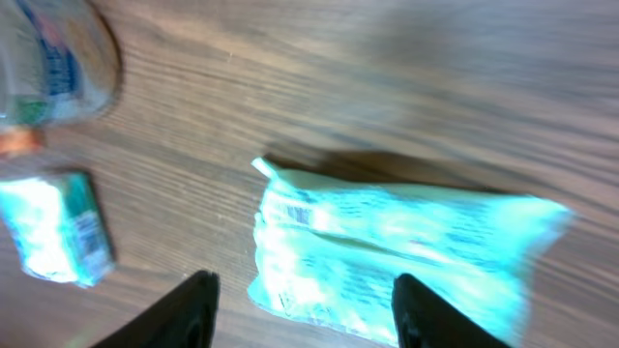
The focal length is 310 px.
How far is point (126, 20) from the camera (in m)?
0.165
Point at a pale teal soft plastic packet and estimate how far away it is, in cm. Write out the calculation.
Location: (346, 233)
Edges: (256, 242), (529, 280)
Size in pixels = √((529 − 256)² + (280 − 242)²) = 276 px
Real size ≈ 13.1 cm
Depth = focal length × real size / size in pixels = 310 × 13.1 / 276 = 14.7 cm
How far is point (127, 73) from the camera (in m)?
0.176
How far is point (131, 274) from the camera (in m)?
0.230
